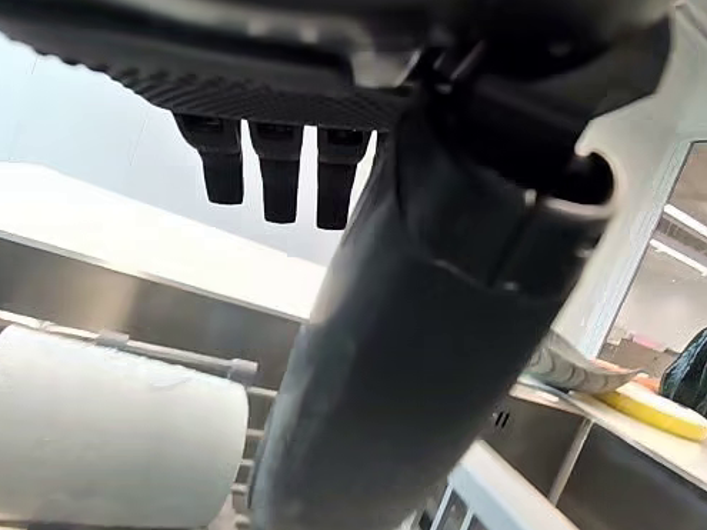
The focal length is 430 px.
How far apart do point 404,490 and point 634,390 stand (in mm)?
831

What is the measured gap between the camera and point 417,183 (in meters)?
0.055

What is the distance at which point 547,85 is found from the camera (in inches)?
2.02

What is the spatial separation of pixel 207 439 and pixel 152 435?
25 millimetres

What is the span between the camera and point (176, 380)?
0.223 metres

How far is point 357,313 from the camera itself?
0.212 feet

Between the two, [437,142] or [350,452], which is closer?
[437,142]

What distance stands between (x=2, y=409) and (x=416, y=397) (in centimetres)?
20.1

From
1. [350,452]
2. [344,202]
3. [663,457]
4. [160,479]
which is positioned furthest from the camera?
[663,457]

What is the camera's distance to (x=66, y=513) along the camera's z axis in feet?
0.625

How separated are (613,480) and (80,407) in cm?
56.0

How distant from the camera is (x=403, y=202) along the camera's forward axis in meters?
0.057

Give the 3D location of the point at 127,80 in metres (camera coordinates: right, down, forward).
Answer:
(-0.034, -0.027, 0.064)

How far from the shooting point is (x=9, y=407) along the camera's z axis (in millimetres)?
185

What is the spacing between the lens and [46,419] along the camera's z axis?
19.0 centimetres

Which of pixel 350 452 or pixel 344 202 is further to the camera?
pixel 344 202

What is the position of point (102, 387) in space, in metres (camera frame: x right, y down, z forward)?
(-0.117, 0.057, 0.204)

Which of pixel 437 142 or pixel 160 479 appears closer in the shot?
pixel 437 142

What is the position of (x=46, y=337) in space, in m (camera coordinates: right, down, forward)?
(-0.145, 0.034, 0.206)

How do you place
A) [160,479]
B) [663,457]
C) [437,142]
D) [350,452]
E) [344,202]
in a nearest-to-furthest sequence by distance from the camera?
1. [437,142]
2. [350,452]
3. [344,202]
4. [160,479]
5. [663,457]

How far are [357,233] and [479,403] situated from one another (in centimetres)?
3.2

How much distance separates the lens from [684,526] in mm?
437
